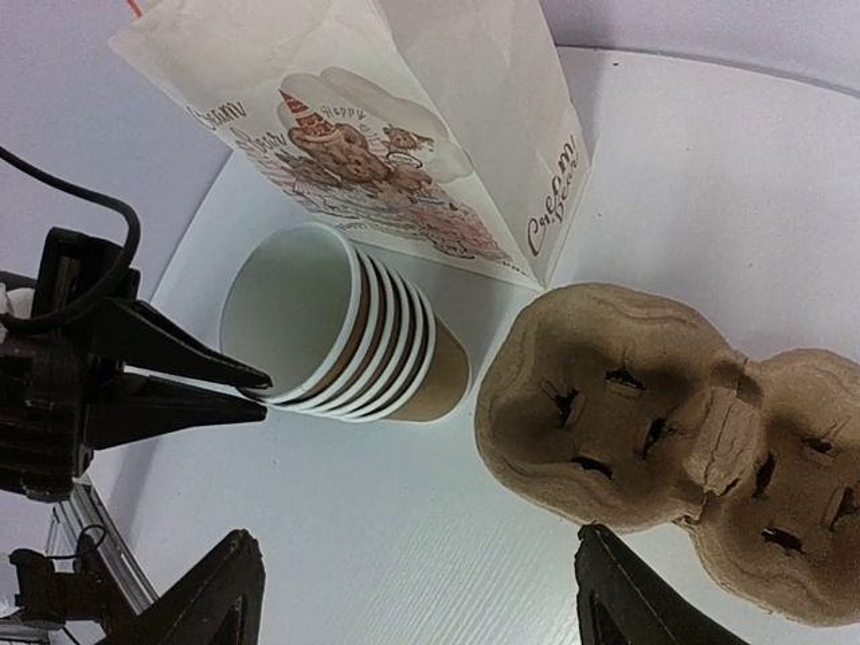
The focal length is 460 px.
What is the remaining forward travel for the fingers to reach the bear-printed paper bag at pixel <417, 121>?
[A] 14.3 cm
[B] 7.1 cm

A

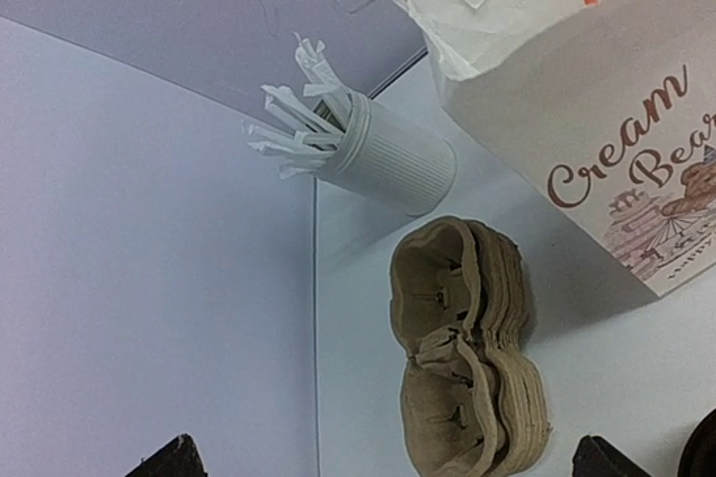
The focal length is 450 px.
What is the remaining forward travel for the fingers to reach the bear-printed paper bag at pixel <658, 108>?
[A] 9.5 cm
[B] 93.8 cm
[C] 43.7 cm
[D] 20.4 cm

A

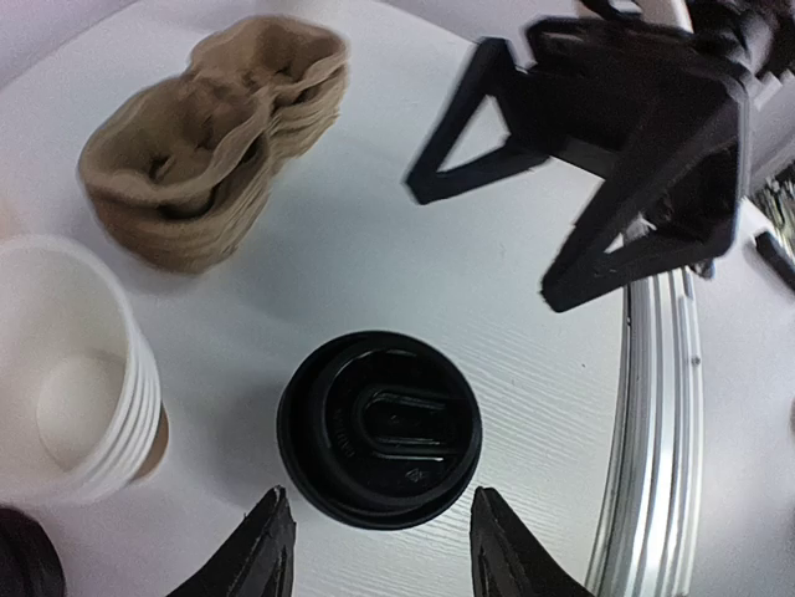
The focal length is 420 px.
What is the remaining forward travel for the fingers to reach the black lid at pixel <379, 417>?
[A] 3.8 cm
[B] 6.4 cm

B

